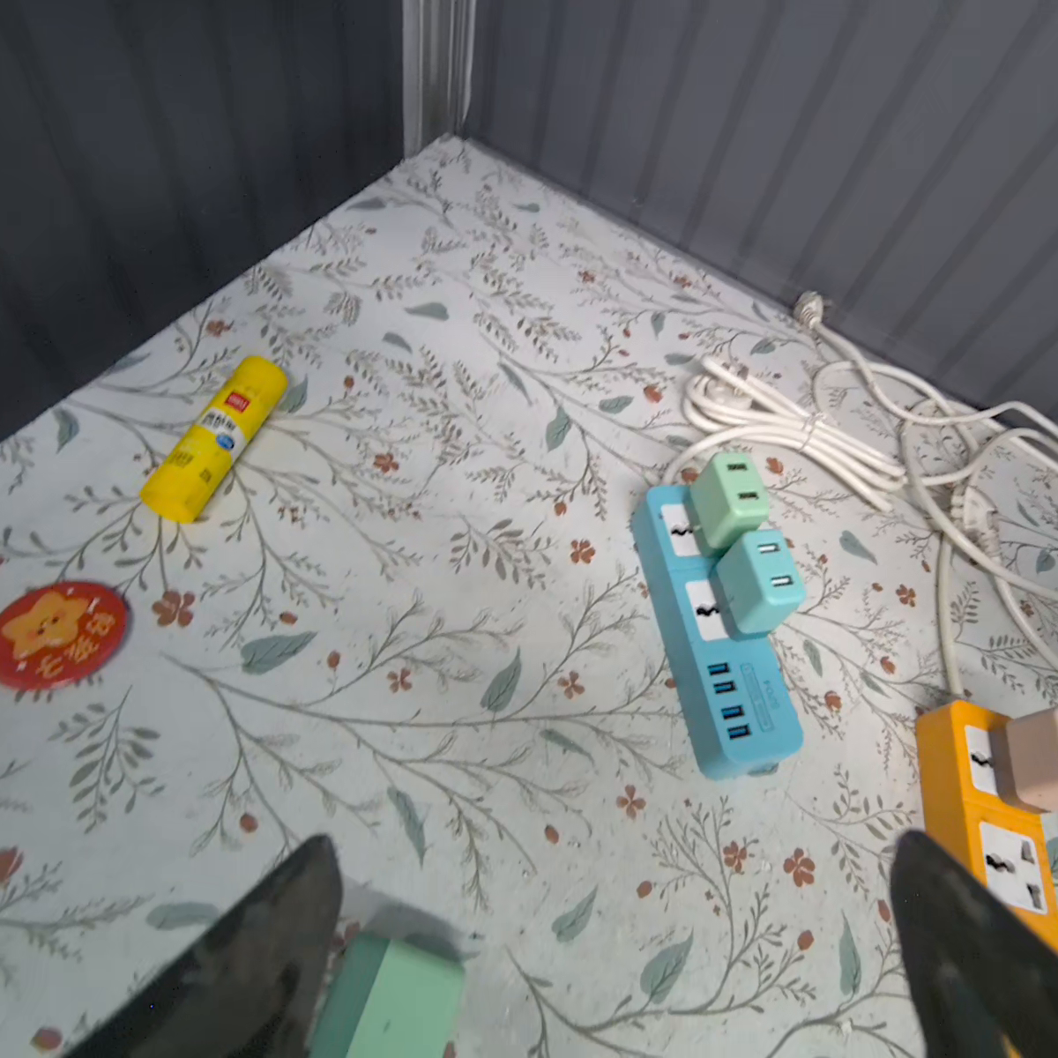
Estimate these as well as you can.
To guard the green plug located at (728, 494) against a sideways collision with the beige plug located at (1051, 758), on which side of the green plug located at (728, 494) should a bumper go, right or left? right
Reading the picture upward from its lower edge, which comes last, the beige plug located at (1051, 758) or the green plug located at (728, 494)? the green plug
Would a block dropped immediately to the image-left of the green plug located at (728, 494) crowd the space between the green plug located at (728, 494) and the beige plug located at (1051, 758)? no
